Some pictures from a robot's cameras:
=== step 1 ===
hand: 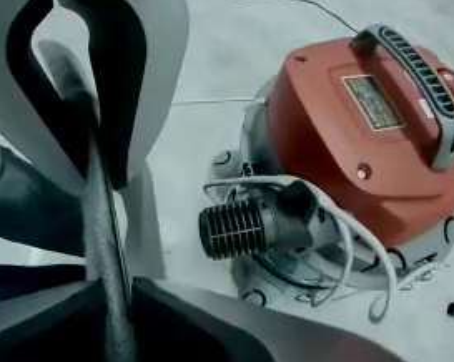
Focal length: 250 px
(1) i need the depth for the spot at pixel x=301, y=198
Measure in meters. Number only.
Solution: 0.210
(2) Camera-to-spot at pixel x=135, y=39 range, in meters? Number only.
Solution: 0.097
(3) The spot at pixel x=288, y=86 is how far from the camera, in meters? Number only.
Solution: 0.235
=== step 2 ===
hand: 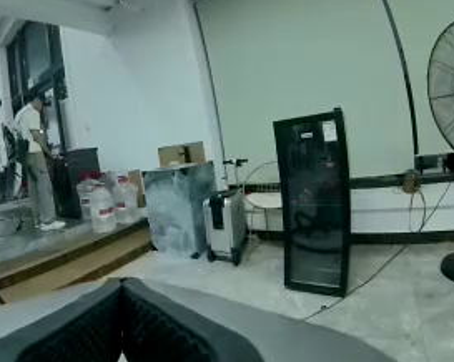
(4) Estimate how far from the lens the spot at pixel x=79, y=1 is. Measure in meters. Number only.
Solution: 2.152
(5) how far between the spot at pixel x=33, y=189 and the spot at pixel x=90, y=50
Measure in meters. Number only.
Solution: 2.237
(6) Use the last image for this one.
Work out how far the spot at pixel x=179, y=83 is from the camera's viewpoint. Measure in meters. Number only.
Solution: 2.598
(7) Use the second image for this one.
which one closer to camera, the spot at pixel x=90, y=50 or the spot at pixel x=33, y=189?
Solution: spot at pixel x=33, y=189
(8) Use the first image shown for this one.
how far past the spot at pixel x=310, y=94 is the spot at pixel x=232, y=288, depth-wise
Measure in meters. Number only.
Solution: 0.361
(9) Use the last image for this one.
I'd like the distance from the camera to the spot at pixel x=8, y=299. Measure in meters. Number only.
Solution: 1.209
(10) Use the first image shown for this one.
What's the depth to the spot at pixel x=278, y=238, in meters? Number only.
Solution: 0.223
